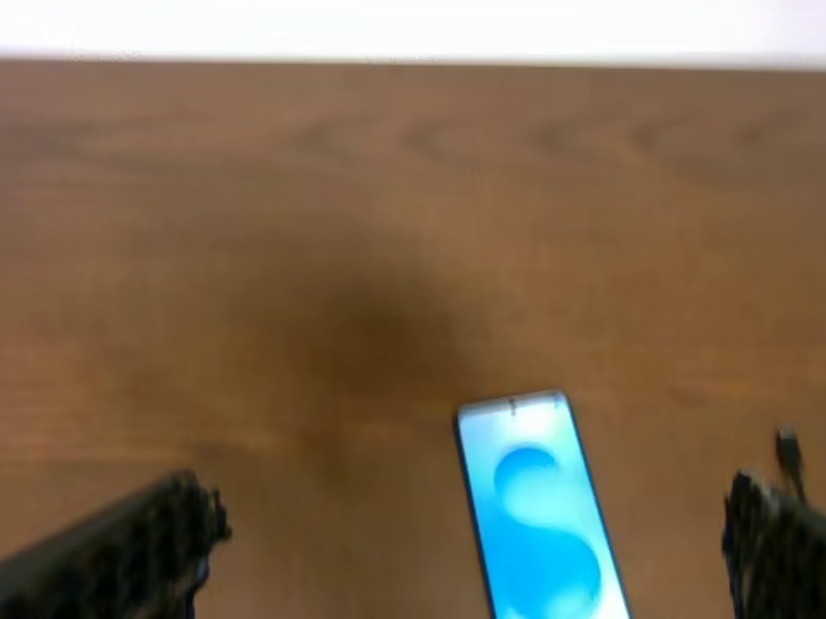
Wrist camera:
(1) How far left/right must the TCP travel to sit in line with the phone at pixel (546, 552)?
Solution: Right by 0.040 m.
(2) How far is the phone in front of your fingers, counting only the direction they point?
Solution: 0.152 m.
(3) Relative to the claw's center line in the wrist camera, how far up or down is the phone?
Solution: Down by 0.189 m.
